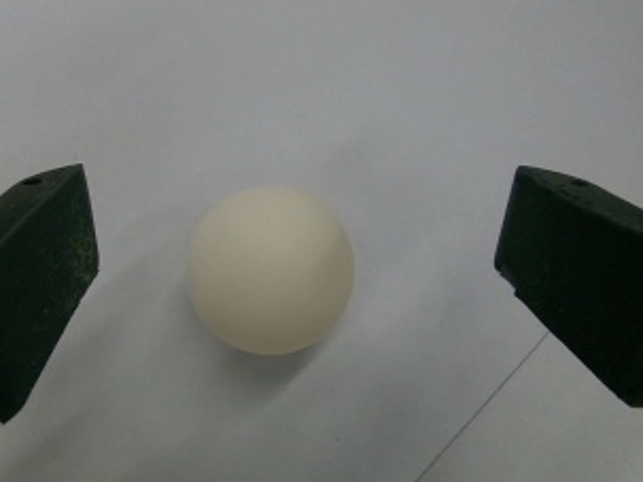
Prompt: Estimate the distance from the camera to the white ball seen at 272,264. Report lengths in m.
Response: 0.094

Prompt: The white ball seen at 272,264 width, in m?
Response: 0.036

